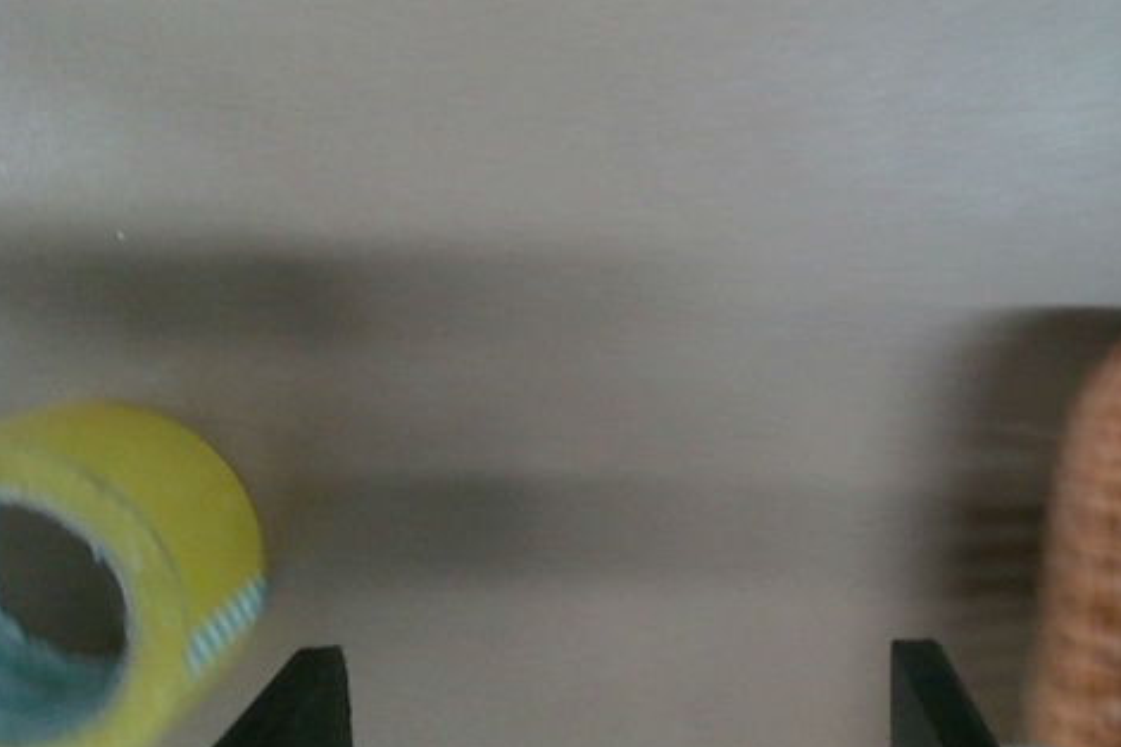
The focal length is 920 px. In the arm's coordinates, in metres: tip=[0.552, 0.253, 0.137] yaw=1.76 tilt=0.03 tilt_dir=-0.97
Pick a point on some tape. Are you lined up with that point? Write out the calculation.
Tape: at (22, 724)
Spot straight below the gripper: (652, 470)
Offset right in the image ≈ -0.175 m
Offset up in the image ≈ -0.061 m
Image right, in the arm's axes = (cos(yaw), sin(yaw)) = (cos(1.76), sin(1.76)) = (-0.188, 0.982)
Image up, in the arm's axes = (-sin(yaw), cos(yaw)) = (-0.982, -0.188)
Move = offset right * image right + offset up * image up = -0.175 * (-0.188, 0.982) + (-0.061) * (-0.982, -0.188) = (0.093, -0.160) m
Target = tip + move = (0.552, 0.253) + (0.093, -0.160) = (0.645, 0.093) m
Distance to move = sqrt(0.093^2 + (-0.160)^2) = 0.185 m
Lined up (within 0.02 m)? 0.185 >= 0.02, so no
